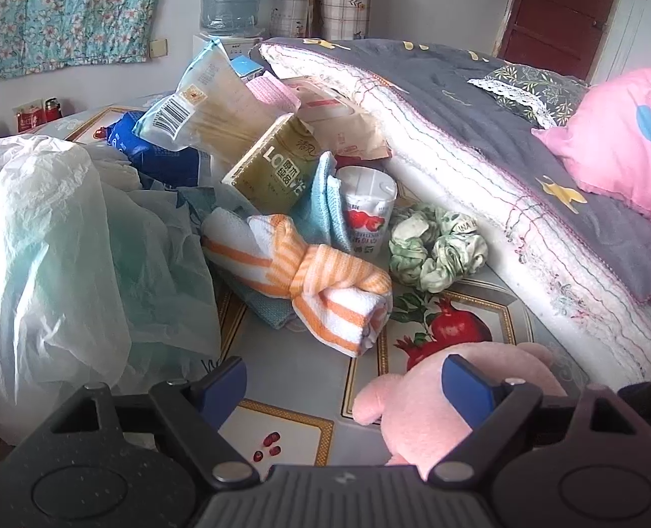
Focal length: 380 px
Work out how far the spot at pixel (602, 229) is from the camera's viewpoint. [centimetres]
33.7 cm
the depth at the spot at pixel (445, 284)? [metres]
0.270 m
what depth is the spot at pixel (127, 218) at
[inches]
7.1 in
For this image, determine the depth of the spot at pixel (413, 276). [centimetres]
28.6 cm
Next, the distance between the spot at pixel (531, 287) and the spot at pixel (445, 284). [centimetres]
8.3 cm
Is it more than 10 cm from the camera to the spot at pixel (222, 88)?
yep
